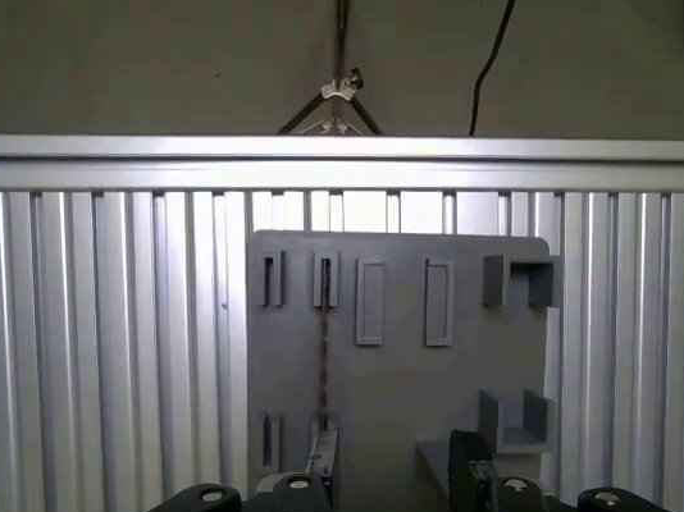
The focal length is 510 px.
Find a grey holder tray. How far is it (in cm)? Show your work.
Position in the image: (438, 316)
Opposite edges: (249, 384), (538, 391)
Apparent span = √((538 − 249)² + (391 − 384)²) = 289 px
Physical span ≈ 20.1 cm
Depth = focal length × physical span / apparent span = 510 × 20.1 / 289 = 35.5 cm
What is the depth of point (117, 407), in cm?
34.3
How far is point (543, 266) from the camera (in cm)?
32.8
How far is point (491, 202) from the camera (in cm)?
35.3
